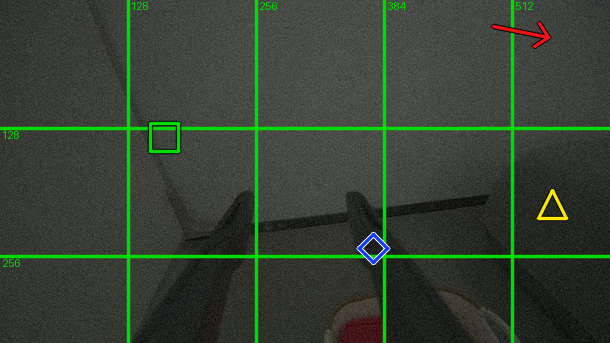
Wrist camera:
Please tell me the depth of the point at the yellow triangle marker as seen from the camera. 17.7 inches
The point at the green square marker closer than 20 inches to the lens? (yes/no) no
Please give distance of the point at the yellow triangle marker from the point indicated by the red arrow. 20.9 inches
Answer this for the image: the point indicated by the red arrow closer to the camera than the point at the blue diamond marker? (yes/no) no
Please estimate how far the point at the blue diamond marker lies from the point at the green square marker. 32.2 inches
